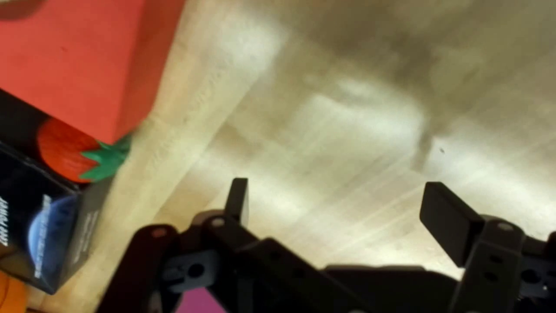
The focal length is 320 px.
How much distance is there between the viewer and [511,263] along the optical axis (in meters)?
0.09

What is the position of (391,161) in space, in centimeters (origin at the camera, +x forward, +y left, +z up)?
(17.3, -6.1, -0.3)

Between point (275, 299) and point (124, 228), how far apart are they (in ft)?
0.76

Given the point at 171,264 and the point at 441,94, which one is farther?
the point at 441,94

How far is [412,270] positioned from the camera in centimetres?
9.4

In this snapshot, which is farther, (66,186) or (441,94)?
(66,186)

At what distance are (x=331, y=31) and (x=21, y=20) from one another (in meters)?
0.13

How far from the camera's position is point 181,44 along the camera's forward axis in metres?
0.16

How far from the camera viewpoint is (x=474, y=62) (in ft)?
0.45

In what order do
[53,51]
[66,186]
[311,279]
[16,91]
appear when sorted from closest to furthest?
[311,279] < [53,51] < [16,91] < [66,186]

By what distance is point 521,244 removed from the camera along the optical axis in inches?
4.16

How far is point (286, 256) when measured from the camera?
0.09 meters

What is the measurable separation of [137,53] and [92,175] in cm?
8.5

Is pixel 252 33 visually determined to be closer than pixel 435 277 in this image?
No

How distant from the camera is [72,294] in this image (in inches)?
14.83

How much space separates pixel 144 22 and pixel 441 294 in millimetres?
144

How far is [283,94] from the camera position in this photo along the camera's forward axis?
6.51 inches

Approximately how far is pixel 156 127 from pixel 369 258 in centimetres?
16.6

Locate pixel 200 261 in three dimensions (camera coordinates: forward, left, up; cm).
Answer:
(11.0, 2.7, -3.6)

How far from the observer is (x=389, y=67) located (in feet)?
0.48

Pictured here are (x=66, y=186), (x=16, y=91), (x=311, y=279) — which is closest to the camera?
(x=311, y=279)

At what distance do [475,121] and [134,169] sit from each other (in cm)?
21.1

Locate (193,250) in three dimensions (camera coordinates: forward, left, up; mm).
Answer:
(108, 29, -32)
